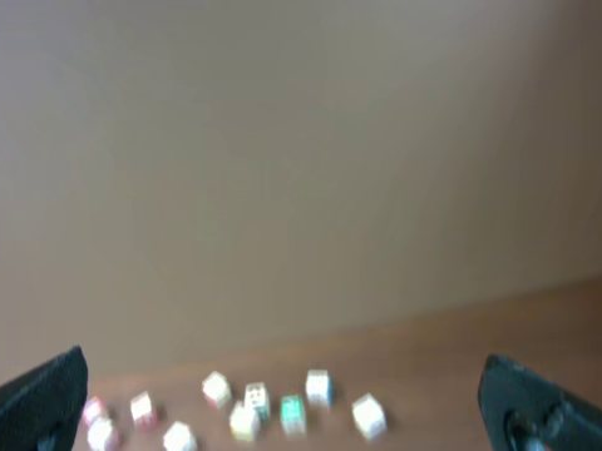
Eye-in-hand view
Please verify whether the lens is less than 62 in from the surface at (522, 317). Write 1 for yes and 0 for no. 1
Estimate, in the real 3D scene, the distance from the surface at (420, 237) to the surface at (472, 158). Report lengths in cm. 13.9 cm
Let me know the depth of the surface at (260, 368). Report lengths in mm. 680 mm
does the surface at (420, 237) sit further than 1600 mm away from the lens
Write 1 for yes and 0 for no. 0
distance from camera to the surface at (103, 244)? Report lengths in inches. 24.3 in
